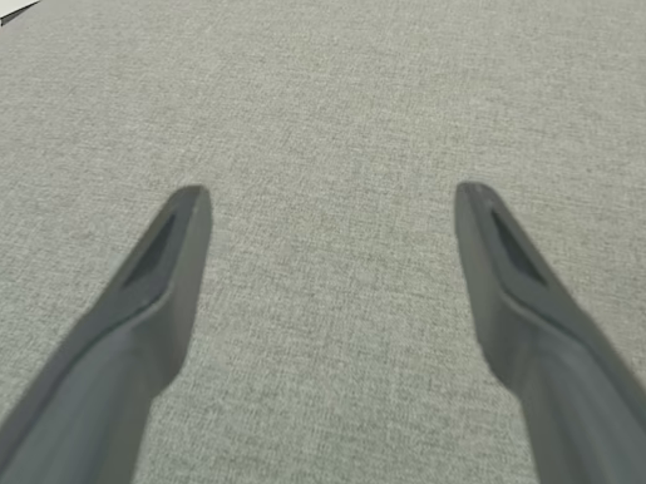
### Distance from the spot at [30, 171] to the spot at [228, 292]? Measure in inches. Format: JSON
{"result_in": 4.2}

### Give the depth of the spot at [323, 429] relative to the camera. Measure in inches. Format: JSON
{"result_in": 6.7}

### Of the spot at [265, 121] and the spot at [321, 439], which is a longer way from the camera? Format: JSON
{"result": "spot at [265, 121]"}

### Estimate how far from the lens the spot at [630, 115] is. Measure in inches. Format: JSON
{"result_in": 9.9}

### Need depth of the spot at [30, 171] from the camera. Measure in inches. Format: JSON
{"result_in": 9.4}

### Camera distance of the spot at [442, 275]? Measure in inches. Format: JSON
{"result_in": 7.9}

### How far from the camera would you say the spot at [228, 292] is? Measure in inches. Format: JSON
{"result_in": 7.8}

